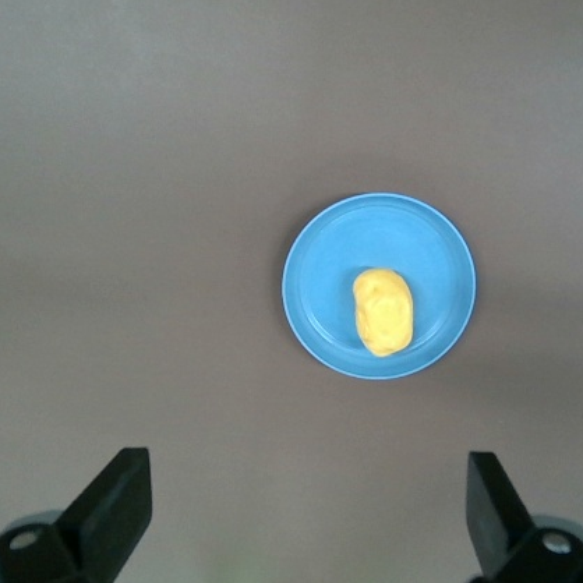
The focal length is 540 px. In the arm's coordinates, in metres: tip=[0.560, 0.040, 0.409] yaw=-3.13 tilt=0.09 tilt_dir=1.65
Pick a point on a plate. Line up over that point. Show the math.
Plate: pixel (318, 257)
Where the gripper would land: (332, 246)
Offset right in the image ≈ -0.015 m
Offset up in the image ≈ -0.011 m
Image right, in the arm's axes = (cos(yaw), sin(yaw)) = (cos(-3.13), sin(-3.13)) = (-1.000, -0.012)
Image up, in the arm's axes = (-sin(yaw), cos(yaw)) = (0.012, -1.000)
Move = offset right × image right + offset up × image up = -0.015 × (-1.000, -0.012) + (-0.011) × (0.012, -1.000) = (0.015, 0.011) m
Target = tip + move = (0.560, 0.040) + (0.015, 0.011) = (0.575, 0.051) m
Length of the move = √(0.015² + 0.011²) = 0.019 m
Already lined up (within 0.02 m)? 0.019 < 0.02, so yes
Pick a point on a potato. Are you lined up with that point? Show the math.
Potato: pixel (382, 310)
Where the gripper would land: (332, 246)
Offset right in the image ≈ 0.048 m
Offset up in the image ≈ -0.058 m
Image right, in the arm's axes = (cos(yaw), sin(yaw)) = (cos(-3.13), sin(-3.13)) = (-1.000, -0.012)
Image up, in the arm's axes = (-sin(yaw), cos(yaw)) = (0.012, -1.000)
Move = offset right × image right + offset up × image up = 0.048 × (-1.000, -0.012) + (-0.058) × (0.012, -1.000) = (-0.049, 0.057) m
Target = tip + move = (0.560, 0.040) + (-0.049, 0.057) = (0.511, 0.097) m
Length of the move = √((-0.049)² + 0.057²) = 0.075 m
Lined up (within 0.02 m)? 0.075 ≥ 0.02, so no
